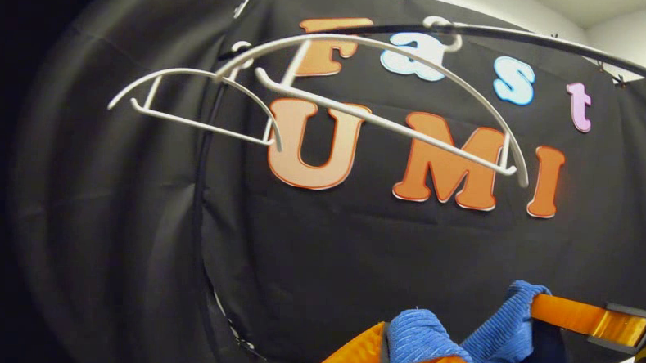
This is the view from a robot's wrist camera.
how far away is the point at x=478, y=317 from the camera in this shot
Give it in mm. 689 mm
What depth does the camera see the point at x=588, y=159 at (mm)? 621 mm
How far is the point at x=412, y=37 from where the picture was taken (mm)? 771 mm
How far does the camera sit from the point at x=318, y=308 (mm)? 814 mm
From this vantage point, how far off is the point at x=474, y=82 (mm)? 718 mm
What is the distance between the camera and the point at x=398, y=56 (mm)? 768 mm
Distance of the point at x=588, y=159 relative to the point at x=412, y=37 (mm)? 882 mm
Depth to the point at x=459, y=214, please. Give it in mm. 718 mm
